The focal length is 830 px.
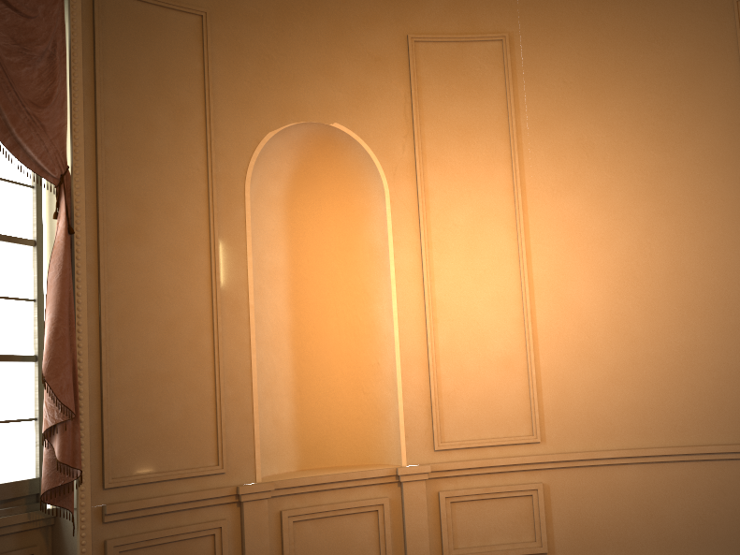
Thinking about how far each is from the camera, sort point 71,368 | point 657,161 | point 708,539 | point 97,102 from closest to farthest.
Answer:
1. point 71,368
2. point 97,102
3. point 708,539
4. point 657,161

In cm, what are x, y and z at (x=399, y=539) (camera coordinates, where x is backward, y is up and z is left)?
(-524, -166, -18)

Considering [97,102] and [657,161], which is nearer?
[97,102]

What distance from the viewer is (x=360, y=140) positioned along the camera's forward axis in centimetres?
556

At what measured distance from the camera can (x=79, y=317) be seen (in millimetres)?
4536

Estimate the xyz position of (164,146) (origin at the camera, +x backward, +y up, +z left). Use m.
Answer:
(-5.01, 0.77, 1.20)

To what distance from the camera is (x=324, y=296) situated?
5787 mm

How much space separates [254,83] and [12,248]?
5.79ft

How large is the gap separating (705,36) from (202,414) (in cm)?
403

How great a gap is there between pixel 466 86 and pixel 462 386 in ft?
6.74

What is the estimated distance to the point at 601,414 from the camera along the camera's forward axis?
5.35 meters

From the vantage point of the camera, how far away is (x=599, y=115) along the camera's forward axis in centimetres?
558

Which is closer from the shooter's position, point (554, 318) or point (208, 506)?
point (208, 506)

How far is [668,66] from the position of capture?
546cm

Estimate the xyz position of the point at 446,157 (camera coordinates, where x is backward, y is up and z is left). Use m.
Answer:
(-5.64, 0.82, -0.52)

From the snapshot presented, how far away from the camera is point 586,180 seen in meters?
5.55

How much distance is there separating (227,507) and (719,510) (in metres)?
3.04

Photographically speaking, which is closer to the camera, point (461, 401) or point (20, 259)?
point (20, 259)

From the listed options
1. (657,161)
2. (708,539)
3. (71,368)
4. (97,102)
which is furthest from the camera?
(657,161)

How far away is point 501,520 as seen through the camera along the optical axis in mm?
5325

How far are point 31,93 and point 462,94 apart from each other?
2.68 metres

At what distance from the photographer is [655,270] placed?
211 inches

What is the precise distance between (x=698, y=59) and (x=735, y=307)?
1679 millimetres
